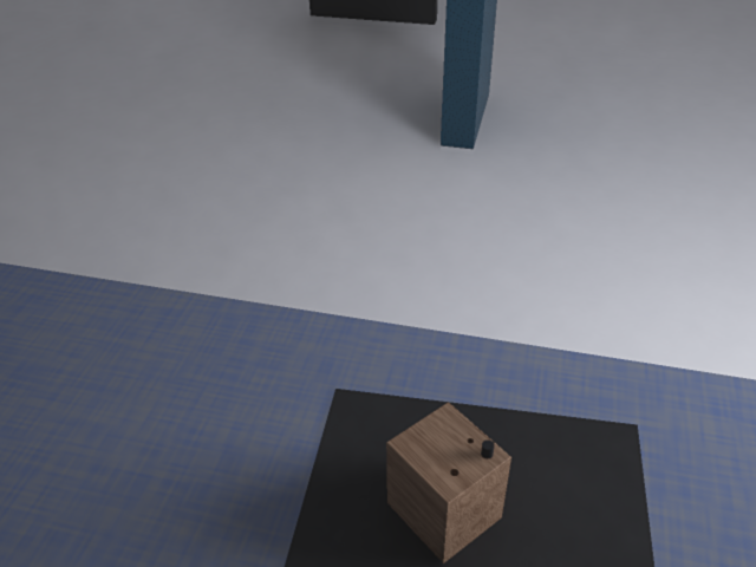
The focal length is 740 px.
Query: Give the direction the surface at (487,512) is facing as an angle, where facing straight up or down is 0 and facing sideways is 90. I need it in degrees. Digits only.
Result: 90
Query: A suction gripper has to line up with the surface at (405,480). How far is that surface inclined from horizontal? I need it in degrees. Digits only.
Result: 90
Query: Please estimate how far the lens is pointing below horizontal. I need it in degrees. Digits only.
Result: 40
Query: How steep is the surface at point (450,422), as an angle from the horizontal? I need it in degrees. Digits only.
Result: 0
